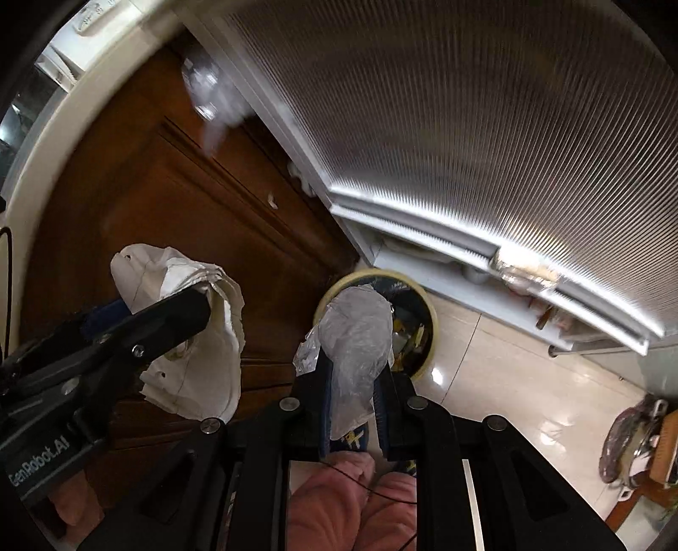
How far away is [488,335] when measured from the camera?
0.62 metres

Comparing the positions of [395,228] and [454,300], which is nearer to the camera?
[395,228]

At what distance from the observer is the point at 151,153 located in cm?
16.7

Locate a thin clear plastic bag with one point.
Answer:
[356,335]

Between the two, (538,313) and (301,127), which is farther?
(538,313)

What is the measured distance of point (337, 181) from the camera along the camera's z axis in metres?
0.32

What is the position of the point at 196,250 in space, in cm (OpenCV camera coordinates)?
(-18.0, -4.8, 27.2)

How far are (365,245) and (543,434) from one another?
731 mm

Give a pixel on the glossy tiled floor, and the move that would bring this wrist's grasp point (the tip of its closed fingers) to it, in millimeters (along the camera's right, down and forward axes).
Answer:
(509, 382), offset (431, 208, 453)

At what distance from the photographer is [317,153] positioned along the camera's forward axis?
27.1cm

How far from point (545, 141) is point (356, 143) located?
0.17 m

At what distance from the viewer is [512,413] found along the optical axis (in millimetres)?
561

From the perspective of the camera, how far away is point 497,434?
0.196ft

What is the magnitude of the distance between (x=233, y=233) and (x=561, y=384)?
2.795 feet

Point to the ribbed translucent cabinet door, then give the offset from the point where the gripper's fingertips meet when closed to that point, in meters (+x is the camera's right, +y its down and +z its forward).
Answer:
(487,127), offset (0.094, -0.147, 0.006)

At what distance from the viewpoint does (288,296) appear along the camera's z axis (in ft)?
1.63

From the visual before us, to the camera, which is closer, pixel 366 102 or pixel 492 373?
pixel 366 102

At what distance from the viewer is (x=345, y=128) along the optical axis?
20.7 centimetres

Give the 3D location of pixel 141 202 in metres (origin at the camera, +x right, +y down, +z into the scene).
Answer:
(-0.198, -0.085, 0.184)

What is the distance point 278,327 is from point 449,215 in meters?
0.38

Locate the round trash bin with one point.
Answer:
[428, 365]

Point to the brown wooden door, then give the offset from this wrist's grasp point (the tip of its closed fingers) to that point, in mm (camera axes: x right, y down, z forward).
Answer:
[178,204], offset (-180, -128, 95)
